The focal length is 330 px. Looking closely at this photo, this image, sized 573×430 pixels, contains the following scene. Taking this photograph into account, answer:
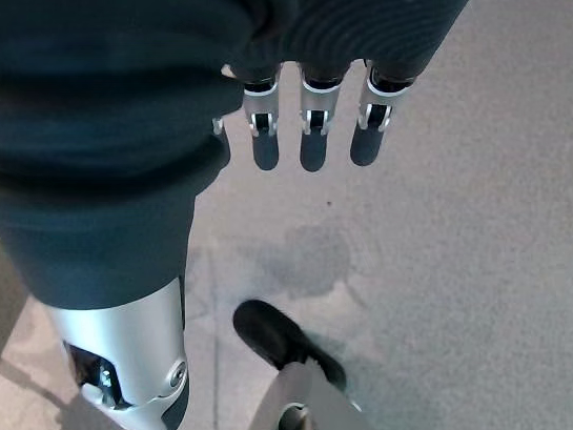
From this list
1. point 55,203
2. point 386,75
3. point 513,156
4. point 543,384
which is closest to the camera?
point 55,203

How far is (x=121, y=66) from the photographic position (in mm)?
57

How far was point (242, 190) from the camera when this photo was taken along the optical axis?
57.3 centimetres

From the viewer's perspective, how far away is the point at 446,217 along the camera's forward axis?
532 mm

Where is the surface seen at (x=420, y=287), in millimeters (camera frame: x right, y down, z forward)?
(205, 112, 513)

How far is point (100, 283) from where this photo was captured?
0.276ft

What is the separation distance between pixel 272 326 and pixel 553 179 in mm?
489

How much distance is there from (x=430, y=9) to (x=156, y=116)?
6.8cm

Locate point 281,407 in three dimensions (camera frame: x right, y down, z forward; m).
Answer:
(-0.004, 0.148, 0.249)

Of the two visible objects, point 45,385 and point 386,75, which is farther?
point 45,385

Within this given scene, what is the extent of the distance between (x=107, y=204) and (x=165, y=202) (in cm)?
1.2

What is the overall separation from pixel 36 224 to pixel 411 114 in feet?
1.95

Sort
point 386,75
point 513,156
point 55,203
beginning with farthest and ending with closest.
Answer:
1. point 513,156
2. point 386,75
3. point 55,203

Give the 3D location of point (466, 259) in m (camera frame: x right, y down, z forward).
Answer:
(0.275, 0.068, 0.516)

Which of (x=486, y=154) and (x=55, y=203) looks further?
(x=486, y=154)

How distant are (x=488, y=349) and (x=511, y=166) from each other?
28.4 centimetres

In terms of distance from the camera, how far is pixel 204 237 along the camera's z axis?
562mm

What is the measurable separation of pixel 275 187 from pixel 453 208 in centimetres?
28.6

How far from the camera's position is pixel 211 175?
8.3 centimetres

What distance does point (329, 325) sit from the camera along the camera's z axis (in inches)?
20.24

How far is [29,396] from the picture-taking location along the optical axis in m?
0.52

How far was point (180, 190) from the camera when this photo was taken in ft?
0.25

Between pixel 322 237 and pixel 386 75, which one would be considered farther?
pixel 322 237
